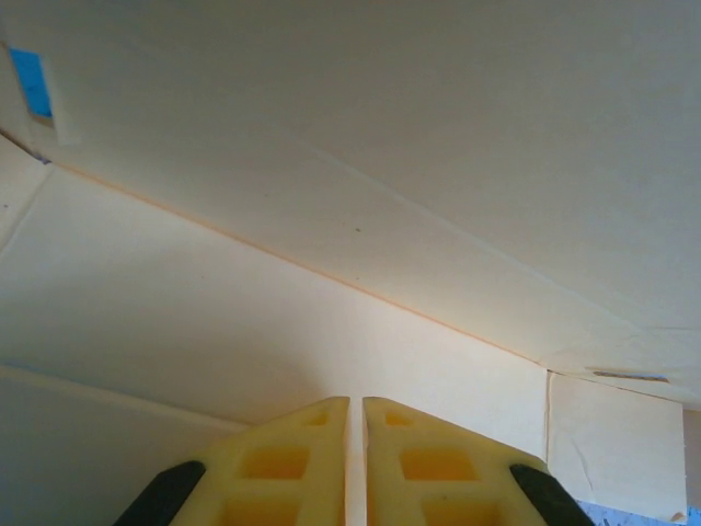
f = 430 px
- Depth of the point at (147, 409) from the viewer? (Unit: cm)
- About 7.6 cm from the camera.
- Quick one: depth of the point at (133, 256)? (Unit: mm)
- It's 80 mm away.
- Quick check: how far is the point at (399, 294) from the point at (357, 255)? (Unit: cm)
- I get 2.0 cm.
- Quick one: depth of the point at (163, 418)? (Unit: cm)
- Approximately 7.7 cm.
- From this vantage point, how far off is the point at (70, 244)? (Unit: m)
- It's 0.075 m away.
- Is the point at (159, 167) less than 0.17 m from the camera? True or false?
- true
